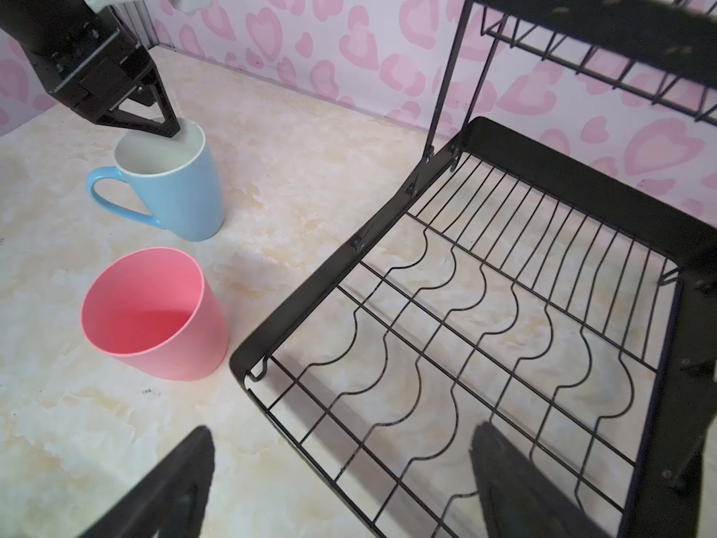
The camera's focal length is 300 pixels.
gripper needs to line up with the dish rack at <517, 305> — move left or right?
Right
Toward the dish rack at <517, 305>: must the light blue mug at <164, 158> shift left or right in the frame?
Right
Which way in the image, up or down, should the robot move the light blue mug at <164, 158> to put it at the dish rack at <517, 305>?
Down
